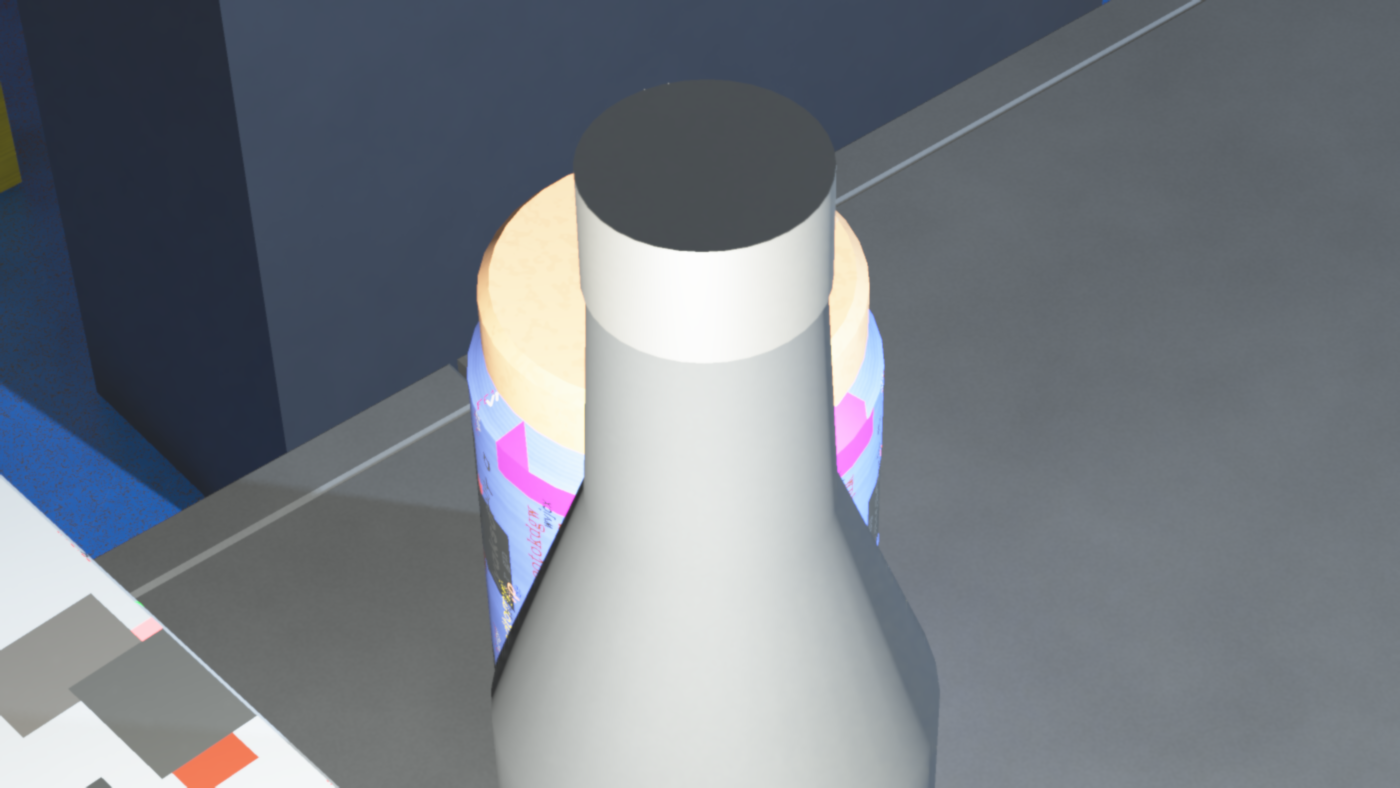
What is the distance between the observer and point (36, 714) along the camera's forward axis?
0.52 m

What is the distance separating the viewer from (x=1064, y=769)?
609 millimetres

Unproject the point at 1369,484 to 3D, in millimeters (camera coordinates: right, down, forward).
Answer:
(132, 18, 659)

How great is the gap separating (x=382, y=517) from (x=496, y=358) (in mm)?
121

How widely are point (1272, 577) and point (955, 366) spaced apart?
0.08 m

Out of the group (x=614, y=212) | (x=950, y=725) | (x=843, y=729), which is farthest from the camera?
(x=950, y=725)

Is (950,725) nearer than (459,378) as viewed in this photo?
Yes

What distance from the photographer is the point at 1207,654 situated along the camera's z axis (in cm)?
62.8

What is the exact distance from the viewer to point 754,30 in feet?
8.15

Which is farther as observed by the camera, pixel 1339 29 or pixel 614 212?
pixel 1339 29

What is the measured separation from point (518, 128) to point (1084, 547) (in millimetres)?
1741

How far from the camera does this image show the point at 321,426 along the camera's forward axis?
2.40 metres

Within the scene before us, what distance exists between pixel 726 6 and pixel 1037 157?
1.73 meters

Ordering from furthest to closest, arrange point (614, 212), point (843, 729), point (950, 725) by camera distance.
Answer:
point (950, 725) > point (843, 729) > point (614, 212)

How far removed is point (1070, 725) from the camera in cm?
61.7

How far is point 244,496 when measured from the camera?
0.66 meters

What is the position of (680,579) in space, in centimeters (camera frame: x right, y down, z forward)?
(-0.2, 2.3, 40.6)

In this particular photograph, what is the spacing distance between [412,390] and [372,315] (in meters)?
1.70

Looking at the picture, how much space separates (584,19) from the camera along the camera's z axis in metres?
2.35

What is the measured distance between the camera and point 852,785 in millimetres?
425

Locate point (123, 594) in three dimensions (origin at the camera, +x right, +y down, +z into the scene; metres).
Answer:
(-0.092, 0.032, 0.533)

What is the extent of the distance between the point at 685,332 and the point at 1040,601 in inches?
10.76

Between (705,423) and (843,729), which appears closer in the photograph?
(705,423)
